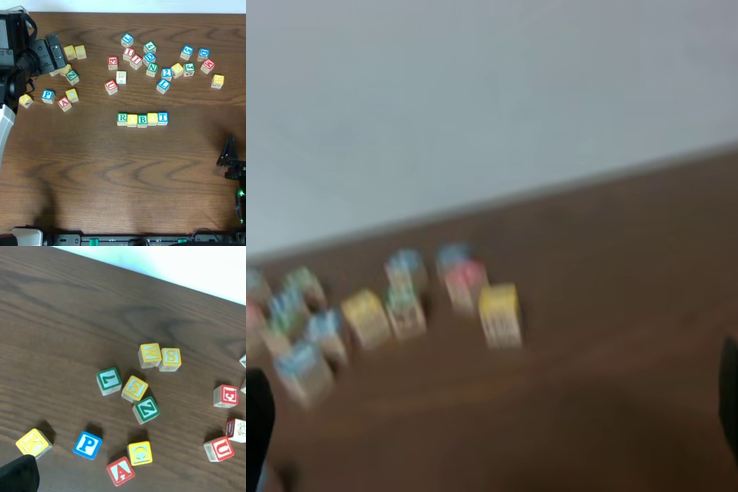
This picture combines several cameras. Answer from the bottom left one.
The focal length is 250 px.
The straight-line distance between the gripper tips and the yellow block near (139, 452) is 25.6cm.
